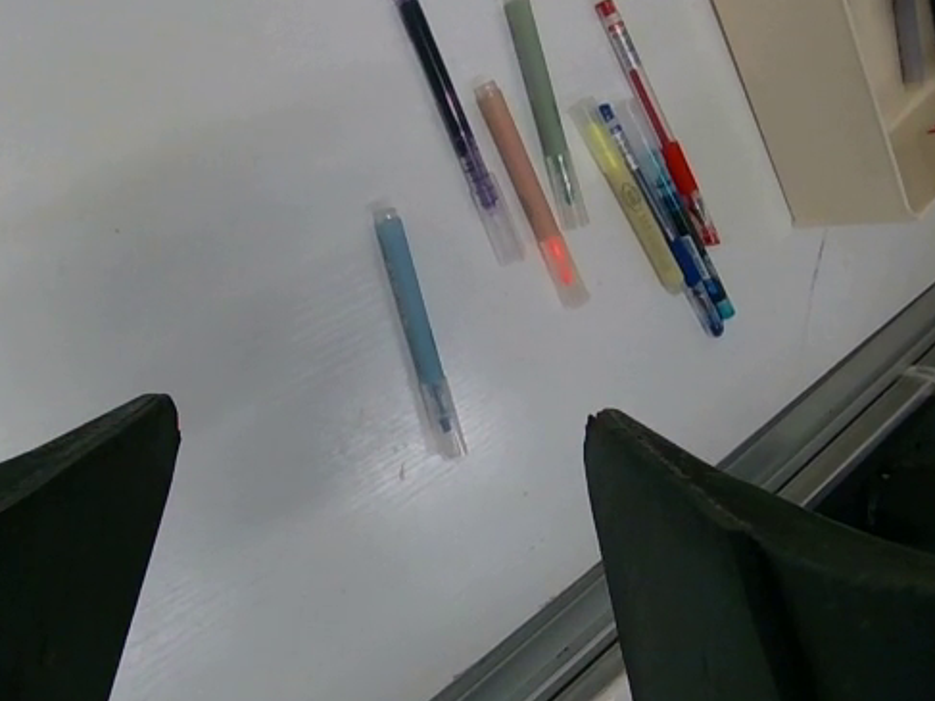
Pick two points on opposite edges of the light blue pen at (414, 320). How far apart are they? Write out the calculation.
Actual span ≈ 12.1 cm
Edges: (384, 207), (452, 457)
Span in the image = √((452 − 384)² + (457 − 207)²) = 259 px
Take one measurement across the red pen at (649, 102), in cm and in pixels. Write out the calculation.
Actual span ≈ 14.6 cm
Edges: (604, 1), (713, 245)
Span in the image = √((713 − 604)² + (245 − 1)²) = 267 px
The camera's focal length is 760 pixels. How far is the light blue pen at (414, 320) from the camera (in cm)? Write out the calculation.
Depth = focal length × actual span / span in the image = 760 × 12.1 / 259 = 35.5 cm
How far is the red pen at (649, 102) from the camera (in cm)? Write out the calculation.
Depth = focal length × actual span / span in the image = 760 × 14.6 / 267 = 41.6 cm
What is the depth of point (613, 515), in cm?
12.8
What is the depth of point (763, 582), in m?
0.075
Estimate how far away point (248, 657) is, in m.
0.319
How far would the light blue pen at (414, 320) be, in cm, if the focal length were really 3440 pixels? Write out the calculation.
Depth = focal length × actual span / span in the image = 3440 × 12.1 / 259 = 160.7 cm
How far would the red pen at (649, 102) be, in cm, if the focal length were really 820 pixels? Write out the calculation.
Depth = focal length × actual span / span in the image = 820 × 14.6 / 267 = 44.8 cm
